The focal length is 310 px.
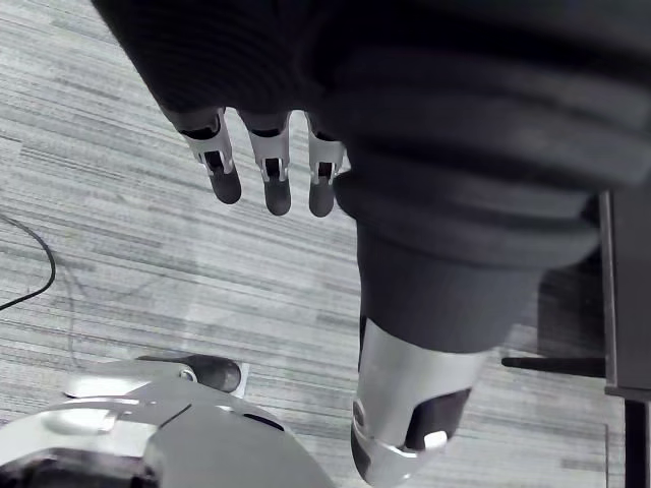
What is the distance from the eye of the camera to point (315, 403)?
631mm

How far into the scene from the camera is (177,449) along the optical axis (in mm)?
128

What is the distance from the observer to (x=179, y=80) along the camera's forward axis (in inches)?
3.03

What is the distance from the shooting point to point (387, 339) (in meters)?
0.07

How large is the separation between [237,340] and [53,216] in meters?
0.40

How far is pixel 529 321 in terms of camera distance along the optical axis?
0.82 meters

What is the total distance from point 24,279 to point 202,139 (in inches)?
24.68

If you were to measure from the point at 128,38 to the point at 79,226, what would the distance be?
2.140ft

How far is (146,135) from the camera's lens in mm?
630

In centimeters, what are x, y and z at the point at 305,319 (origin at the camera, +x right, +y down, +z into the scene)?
(-6.1, 14.1, 65.5)

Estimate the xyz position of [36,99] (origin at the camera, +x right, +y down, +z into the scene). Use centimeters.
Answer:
(-57.3, -29.7, 58.4)

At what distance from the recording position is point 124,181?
0.60 m

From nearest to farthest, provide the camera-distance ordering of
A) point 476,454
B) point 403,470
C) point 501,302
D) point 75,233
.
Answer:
point 501,302 < point 403,470 < point 75,233 < point 476,454

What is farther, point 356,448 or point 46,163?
point 46,163

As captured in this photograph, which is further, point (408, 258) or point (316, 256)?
point (316, 256)

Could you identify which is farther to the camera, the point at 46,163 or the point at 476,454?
the point at 476,454

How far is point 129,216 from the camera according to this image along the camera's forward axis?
0.59 m

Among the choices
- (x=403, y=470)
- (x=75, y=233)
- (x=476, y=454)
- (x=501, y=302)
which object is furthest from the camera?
(x=476, y=454)

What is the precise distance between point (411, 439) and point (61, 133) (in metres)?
0.79

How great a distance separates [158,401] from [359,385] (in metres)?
0.14

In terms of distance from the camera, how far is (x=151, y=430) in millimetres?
142

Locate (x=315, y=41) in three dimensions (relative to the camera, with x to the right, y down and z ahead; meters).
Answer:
(-0.003, -0.034, 0.050)
